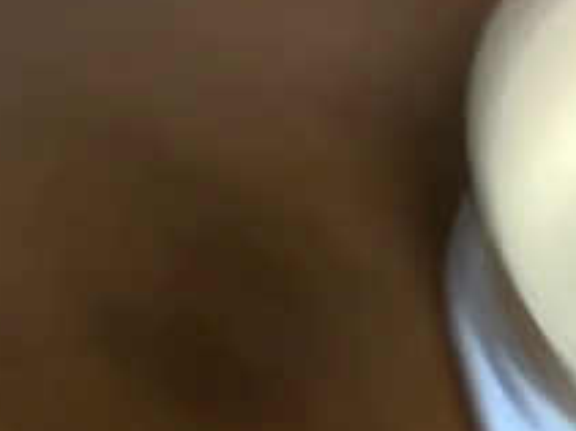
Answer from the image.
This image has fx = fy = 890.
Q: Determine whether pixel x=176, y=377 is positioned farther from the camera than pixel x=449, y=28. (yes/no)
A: no
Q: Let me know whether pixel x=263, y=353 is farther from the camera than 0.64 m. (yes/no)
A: no
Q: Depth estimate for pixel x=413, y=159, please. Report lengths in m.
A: 0.320
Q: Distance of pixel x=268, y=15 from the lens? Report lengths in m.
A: 0.353
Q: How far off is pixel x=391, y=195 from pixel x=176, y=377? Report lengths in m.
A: 0.097
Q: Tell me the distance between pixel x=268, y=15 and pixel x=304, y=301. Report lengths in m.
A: 0.121
